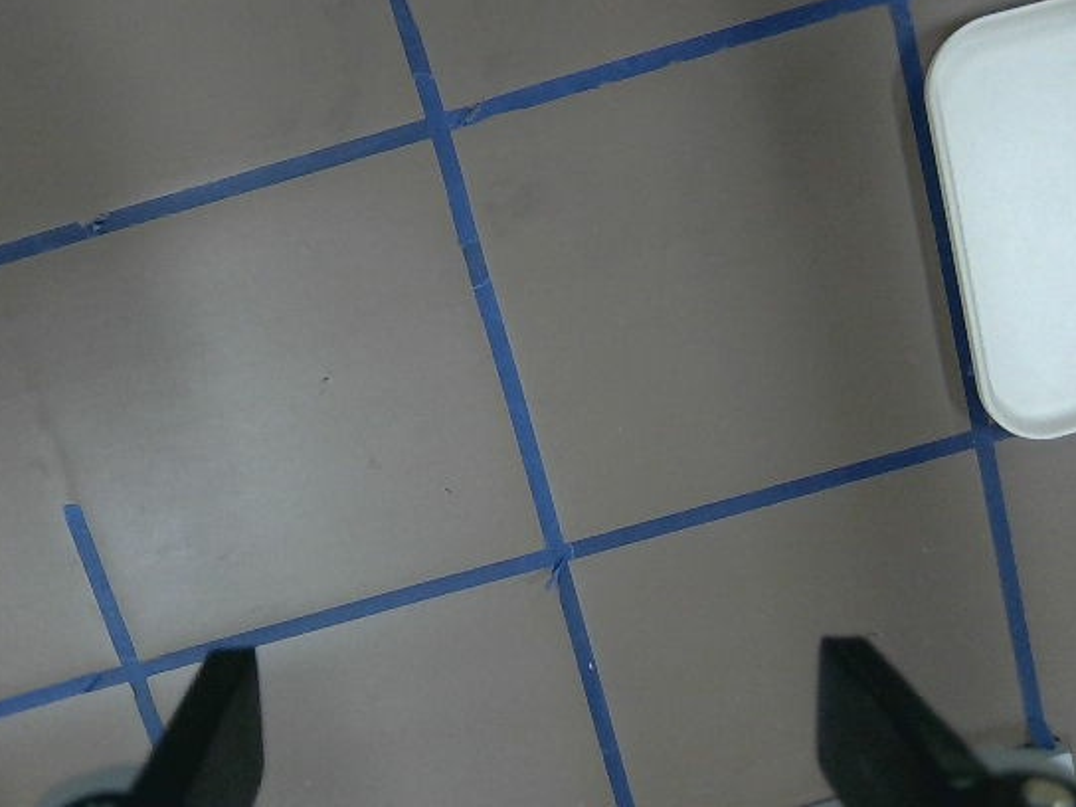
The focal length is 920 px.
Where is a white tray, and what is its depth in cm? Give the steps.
Position in the image: (1011, 76)
Edges: (1009, 10), (1009, 430)
Size in pixels = 430 - 10 = 420 px
True size ~ 21.6 cm
Distance from the camera = focal length * true size / size in pixels = 920 * 21.6 / 420 = 47.3 cm
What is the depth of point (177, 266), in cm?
47.5
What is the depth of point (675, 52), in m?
0.462
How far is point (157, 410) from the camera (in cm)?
48.7
